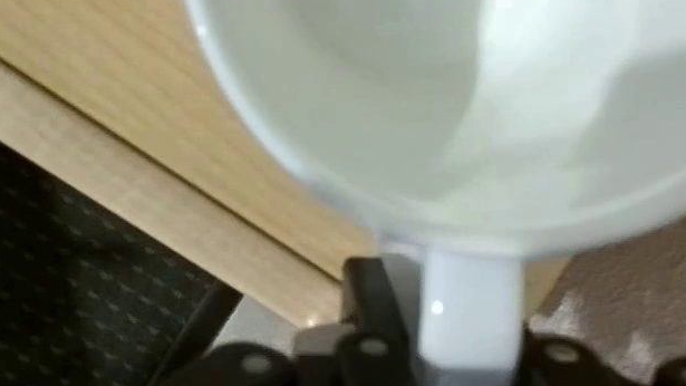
Relative to the camera, the white cup located at column 550, row 28 sits at a depth of 0.158 m.
The depth of the point at column 41, row 292 is 0.892 m.
The point at column 220, row 221 lies at roughly 0.218 m from the camera.
Between the point at column 7, row 326 and the point at column 353, row 167, the nearer to the camera turns out to be the point at column 353, row 167.
Weighing the point at column 167, row 19 against the point at column 18, row 382 for camera distance, the nearer is the point at column 167, row 19.
The distance from the camera to the point at column 73, row 160 comes out to 0.210 m.
